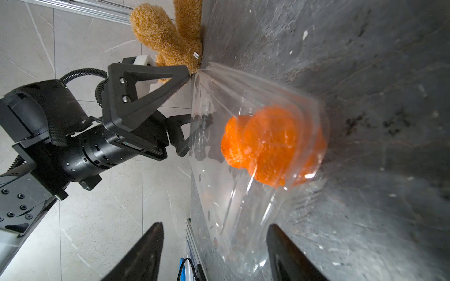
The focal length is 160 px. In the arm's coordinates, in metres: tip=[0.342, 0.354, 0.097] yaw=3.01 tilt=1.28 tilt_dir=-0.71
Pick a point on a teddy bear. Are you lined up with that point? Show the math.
Teddy bear: at (168, 32)
Spot straight below the gripper: (317, 214)
Offset right in the picture ≈ -0.227 m
Offset up in the picture ≈ 0.277 m
Picture right, in the arm's axes = (cos(yaw), sin(yaw)) = (cos(3.01), sin(3.01)) = (-0.991, 0.131)
Picture up, in the arm's axes = (-sin(yaw), cos(yaw)) = (-0.131, -0.991)
Move = offset right × picture right + offset up × picture up = -0.227 × (-0.991, 0.131) + 0.277 × (-0.131, -0.991) = (0.189, -0.304) m
Target = tip + move = (0.342, 0.354) + (0.189, -0.304) = (0.531, 0.050) m
Length of the move = √(0.189² + (-0.304)²) = 0.358 m
Lined up (within 0.02 m)? 0.358 ≥ 0.02, so no
